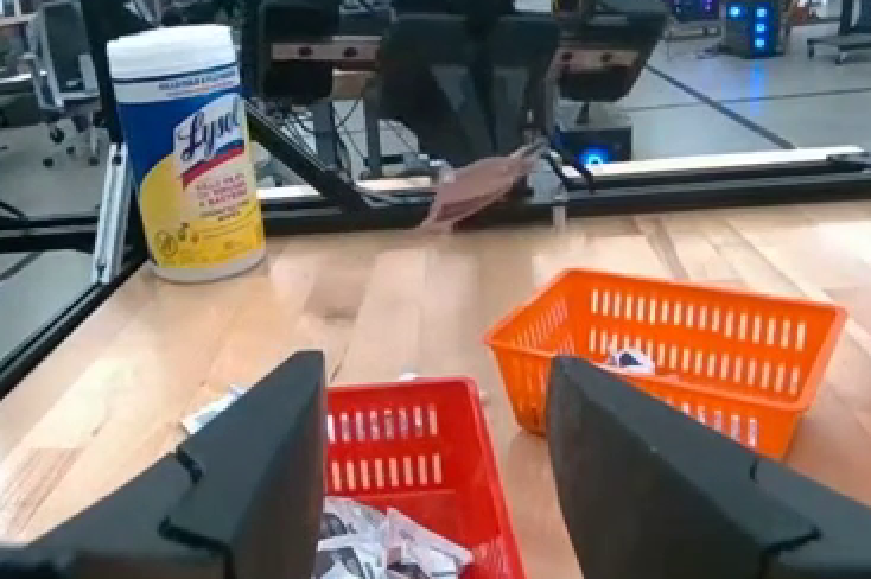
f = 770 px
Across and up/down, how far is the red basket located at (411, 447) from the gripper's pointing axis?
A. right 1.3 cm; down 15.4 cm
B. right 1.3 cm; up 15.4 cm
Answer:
A
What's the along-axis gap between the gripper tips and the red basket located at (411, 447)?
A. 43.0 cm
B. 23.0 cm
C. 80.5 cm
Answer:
B
